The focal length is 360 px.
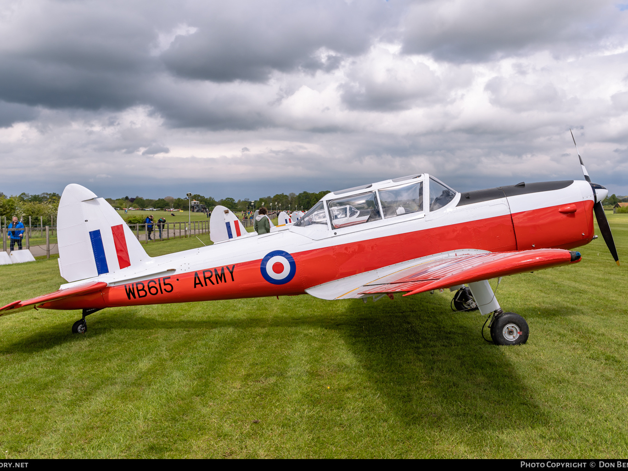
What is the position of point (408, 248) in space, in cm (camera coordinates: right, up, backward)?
(135, -18, -514)

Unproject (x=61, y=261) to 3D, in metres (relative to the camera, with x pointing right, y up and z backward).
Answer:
(-3.89, -0.40, -5.43)

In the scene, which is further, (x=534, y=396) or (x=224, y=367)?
(x=224, y=367)

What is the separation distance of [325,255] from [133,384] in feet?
9.41

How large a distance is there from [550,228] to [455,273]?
105 inches

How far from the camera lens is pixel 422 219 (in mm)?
5114

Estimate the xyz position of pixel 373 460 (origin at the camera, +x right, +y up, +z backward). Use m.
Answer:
(0.46, -1.72, -2.74)

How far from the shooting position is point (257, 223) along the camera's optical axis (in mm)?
12062

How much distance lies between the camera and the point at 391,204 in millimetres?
5211

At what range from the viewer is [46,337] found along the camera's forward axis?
5.50 meters

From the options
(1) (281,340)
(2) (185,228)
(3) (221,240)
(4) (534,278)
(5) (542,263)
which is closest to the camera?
(5) (542,263)

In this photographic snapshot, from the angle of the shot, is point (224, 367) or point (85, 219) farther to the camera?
point (85, 219)

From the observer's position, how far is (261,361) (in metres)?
4.55

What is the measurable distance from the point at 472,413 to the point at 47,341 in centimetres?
583

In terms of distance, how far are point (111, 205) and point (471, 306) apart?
6.38 metres

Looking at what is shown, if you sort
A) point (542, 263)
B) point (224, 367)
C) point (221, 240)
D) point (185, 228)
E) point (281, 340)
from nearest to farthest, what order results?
point (542, 263)
point (224, 367)
point (281, 340)
point (221, 240)
point (185, 228)

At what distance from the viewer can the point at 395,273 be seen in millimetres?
4964

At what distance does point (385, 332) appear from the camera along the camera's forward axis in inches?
218

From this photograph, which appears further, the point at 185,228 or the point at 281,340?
the point at 185,228

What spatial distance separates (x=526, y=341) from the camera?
4901mm

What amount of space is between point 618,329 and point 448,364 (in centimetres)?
318

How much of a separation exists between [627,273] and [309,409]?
35.4 feet

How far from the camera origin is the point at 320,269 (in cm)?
522
